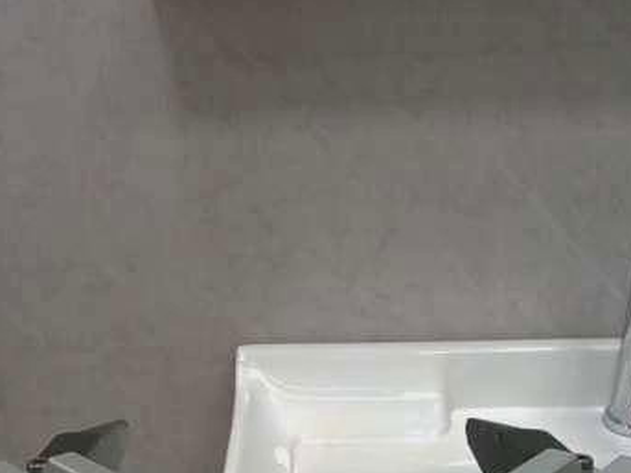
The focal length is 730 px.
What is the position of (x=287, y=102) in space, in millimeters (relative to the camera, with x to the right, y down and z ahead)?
(-28, -132, 720)

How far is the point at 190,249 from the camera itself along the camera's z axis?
29.46 inches

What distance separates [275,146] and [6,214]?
28.6 cm

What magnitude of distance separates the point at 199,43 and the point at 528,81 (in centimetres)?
32.3

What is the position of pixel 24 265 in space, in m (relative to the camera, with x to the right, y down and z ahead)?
(-0.307, 0.031, 0.742)

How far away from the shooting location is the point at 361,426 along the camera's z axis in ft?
2.352

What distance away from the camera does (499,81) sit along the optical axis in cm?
72.8

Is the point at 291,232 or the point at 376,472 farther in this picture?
the point at 291,232

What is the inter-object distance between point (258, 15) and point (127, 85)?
144mm

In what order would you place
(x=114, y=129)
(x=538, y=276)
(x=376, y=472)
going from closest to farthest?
(x=376, y=472) < (x=114, y=129) < (x=538, y=276)

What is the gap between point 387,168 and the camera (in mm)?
741

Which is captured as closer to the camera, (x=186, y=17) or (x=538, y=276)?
(x=186, y=17)

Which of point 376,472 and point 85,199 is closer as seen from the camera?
point 376,472

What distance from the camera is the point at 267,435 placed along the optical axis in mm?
670

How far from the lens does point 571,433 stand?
735 mm

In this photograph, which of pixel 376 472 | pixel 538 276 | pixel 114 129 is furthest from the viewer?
pixel 538 276

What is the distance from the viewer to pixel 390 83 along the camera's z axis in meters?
0.722

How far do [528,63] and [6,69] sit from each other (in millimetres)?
510

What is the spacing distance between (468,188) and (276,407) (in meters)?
0.293

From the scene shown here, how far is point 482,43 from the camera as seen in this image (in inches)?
28.32

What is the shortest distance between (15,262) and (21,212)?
0.054 metres

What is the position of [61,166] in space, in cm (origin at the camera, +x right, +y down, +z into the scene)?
(-25.8, -7.1, 72.2)

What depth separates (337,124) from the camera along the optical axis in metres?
0.728
